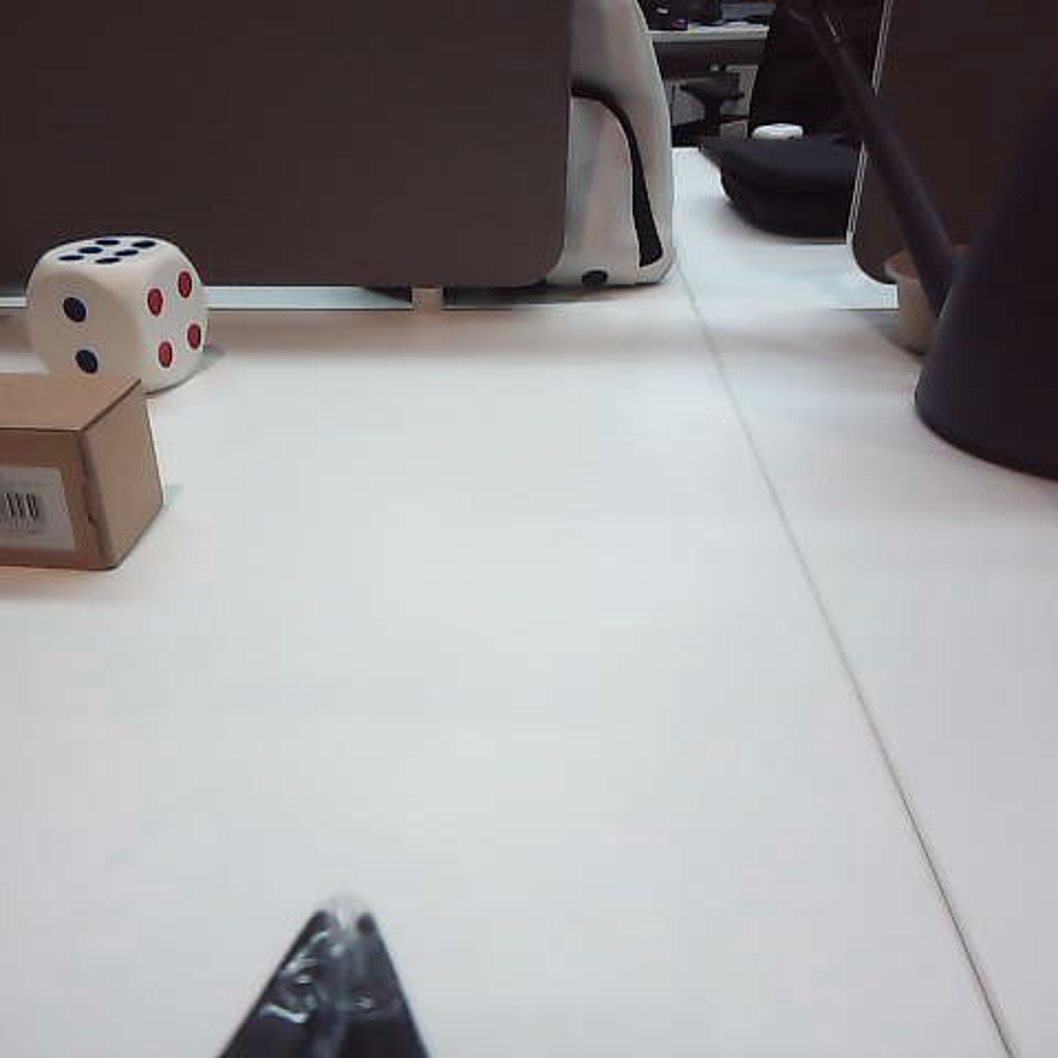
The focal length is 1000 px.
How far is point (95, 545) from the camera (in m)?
0.436
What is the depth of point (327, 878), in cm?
28.9
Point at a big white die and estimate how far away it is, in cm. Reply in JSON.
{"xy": [117, 307], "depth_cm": 58.9}
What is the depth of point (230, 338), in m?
0.720
